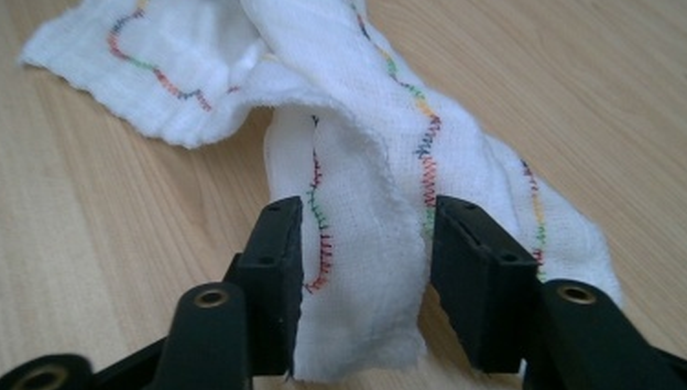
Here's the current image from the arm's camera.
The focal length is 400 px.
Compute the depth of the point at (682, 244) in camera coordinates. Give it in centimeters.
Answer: 18.5 centimeters.
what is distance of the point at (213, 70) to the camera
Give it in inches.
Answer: 7.6 inches.
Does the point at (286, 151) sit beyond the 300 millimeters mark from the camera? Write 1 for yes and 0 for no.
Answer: 0
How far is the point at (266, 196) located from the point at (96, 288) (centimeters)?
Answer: 7.1 centimeters.
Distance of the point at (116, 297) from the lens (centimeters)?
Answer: 13.9 centimeters.
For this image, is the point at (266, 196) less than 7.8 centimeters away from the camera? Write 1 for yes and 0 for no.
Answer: 0
